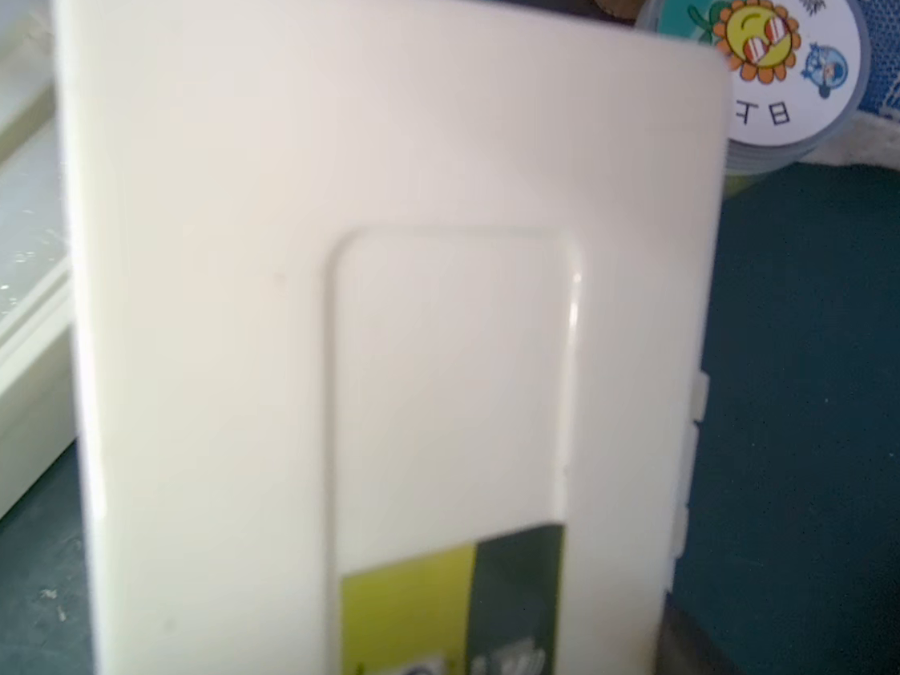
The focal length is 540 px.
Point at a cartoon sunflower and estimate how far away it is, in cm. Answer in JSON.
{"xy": [758, 31], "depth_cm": 19.9}
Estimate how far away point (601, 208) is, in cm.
6.6
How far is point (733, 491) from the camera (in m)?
0.254
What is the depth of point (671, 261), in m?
0.070
